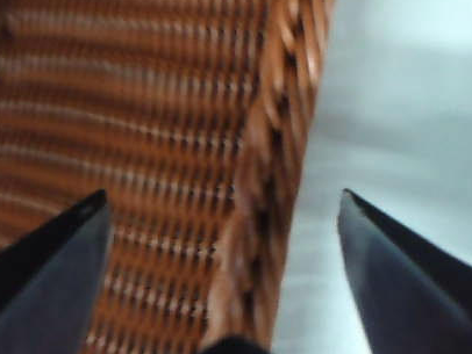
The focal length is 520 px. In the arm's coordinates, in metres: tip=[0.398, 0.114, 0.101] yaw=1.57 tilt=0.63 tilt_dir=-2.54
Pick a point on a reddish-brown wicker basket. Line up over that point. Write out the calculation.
Reddish-brown wicker basket: at (88, 8)
Spot straight below the gripper: (240, 202)
Gap right in the image ~ -0.091 m
Gap up in the image ~ 0.080 m
Image right, in the arm's axes = (cos(yaw), sin(yaw)) = (cos(1.57), sin(1.57)) = (0.001, 1.000)
Image up, in the arm's axes = (-sin(yaw), cos(yaw)) = (-1.000, 0.001)
Move = gap right * image right + gap up * image up = -0.091 * (0.001, 1.000) + 0.080 * (-1.000, 0.001) = (-0.080, -0.091) m
Target = tip + move = (0.398, 0.114) + (-0.080, -0.091) = (0.318, 0.023) m
Length of the move = sqrt((-0.080)**2 + (-0.091)**2) = 0.121 m
Lined up before moving (within 0.02 m)? 0.121 >= 0.02, so no
